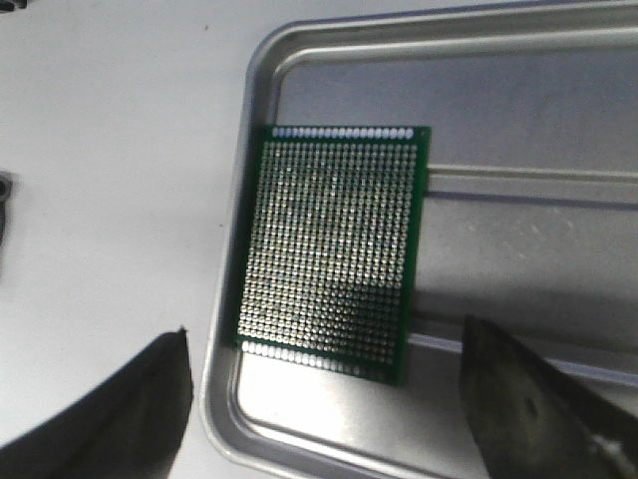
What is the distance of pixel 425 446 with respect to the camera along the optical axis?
5.70 inches

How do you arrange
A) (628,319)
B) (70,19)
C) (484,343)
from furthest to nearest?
(70,19)
(628,319)
(484,343)

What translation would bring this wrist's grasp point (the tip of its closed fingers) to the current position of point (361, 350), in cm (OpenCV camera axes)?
(1.1, 0.7, 3.9)

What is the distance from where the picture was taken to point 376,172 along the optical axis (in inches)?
6.32

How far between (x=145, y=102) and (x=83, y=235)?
0.063m

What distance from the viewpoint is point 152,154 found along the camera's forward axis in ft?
0.669

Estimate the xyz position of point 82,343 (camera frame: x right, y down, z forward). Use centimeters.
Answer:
(-9.7, 4.8, 20.5)

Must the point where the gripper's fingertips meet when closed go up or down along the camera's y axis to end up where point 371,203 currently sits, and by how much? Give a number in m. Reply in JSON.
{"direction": "up", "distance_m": 0.040}

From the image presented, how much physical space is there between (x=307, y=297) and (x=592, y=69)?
0.109 meters

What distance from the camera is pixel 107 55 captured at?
0.221m

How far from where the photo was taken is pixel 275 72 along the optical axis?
0.590ft

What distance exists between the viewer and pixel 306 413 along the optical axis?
161 mm

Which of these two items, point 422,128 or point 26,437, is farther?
point 422,128

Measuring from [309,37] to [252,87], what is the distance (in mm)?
27

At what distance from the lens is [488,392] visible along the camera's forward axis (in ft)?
0.326

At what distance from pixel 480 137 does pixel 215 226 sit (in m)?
0.100

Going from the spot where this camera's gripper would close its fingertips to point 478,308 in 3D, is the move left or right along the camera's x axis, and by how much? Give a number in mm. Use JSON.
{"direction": "right", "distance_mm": 45}

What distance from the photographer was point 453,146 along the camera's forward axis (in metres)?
0.154

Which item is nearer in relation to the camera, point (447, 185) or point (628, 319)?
point (628, 319)

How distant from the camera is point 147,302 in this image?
0.640ft

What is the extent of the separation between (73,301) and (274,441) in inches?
4.26

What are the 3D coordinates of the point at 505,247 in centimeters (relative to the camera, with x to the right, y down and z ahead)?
(5.5, 0.6, 14.4)

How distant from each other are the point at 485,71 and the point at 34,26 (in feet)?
0.714

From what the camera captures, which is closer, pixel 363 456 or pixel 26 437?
pixel 26 437

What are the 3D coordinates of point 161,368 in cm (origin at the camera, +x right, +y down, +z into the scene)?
(-3.0, 2.8, 9.7)

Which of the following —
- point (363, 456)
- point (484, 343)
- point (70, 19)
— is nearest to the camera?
point (484, 343)

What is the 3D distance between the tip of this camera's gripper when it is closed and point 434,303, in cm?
4.7
